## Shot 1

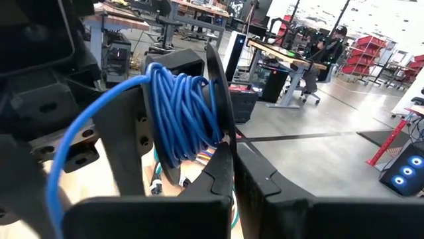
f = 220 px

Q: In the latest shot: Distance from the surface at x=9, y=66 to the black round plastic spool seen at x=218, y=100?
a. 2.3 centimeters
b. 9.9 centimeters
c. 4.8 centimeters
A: b
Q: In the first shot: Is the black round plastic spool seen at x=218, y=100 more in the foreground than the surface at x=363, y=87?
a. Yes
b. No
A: a
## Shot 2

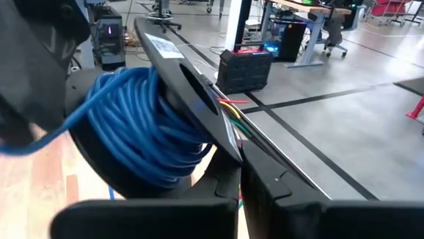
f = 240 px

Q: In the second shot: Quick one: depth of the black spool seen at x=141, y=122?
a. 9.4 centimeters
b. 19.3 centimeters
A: a
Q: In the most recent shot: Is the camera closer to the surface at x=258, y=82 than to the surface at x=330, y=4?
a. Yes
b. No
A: a
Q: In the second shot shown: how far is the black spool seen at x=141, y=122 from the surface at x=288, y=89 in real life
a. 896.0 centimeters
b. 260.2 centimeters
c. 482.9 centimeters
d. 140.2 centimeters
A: b
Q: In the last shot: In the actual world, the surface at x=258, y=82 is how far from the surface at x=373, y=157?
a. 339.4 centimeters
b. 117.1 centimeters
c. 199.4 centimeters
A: b
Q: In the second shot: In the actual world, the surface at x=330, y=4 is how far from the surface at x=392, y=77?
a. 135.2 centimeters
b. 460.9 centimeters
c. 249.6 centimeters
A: a
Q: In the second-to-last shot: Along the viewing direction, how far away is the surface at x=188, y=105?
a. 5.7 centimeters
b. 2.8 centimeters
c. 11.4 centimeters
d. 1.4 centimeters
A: c
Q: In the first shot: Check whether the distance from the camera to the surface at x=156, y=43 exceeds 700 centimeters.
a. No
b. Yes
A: a
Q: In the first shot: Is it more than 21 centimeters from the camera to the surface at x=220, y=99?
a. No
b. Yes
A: a
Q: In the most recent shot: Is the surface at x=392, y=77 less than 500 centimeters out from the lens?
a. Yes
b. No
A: a
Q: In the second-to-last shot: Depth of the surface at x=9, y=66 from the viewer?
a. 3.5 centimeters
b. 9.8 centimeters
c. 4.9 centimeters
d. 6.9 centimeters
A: b
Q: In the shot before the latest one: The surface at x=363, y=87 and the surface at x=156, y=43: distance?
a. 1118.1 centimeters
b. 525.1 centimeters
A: b
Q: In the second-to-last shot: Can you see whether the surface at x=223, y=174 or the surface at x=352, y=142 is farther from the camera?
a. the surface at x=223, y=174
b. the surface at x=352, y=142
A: b
